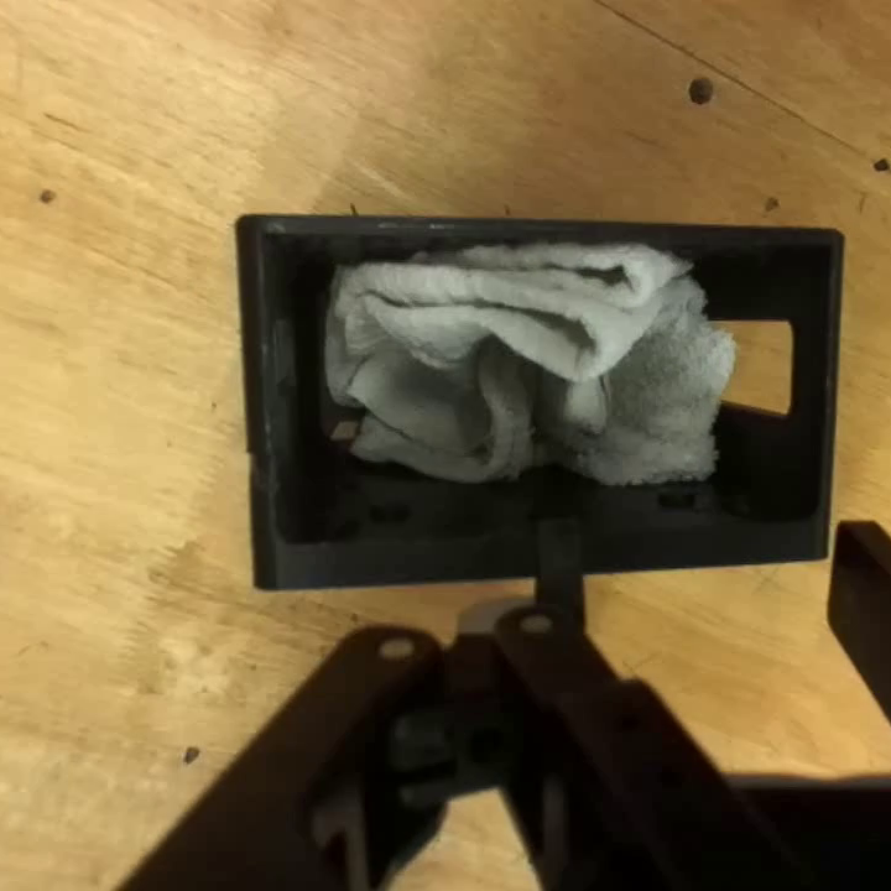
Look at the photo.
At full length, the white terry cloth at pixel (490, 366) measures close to 11 centimetres.
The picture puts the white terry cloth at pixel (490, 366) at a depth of 25 centimetres.
